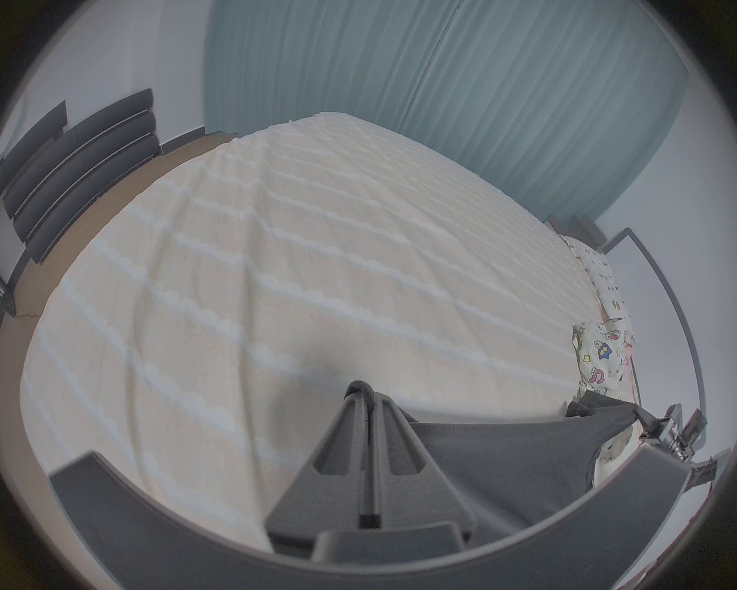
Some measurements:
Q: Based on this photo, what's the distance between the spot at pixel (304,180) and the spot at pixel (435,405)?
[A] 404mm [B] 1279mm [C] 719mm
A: [A] 404mm
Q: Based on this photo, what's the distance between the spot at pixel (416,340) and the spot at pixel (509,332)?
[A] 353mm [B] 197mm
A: [B] 197mm
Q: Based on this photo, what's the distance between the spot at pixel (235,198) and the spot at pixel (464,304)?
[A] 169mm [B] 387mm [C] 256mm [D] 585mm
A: [B] 387mm
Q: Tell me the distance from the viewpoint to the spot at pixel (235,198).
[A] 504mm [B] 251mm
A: [B] 251mm
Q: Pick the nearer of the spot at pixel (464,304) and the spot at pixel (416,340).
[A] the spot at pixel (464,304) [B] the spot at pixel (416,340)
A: [B] the spot at pixel (416,340)
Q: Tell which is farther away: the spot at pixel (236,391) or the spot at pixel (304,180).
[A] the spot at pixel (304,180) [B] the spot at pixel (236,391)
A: [A] the spot at pixel (304,180)
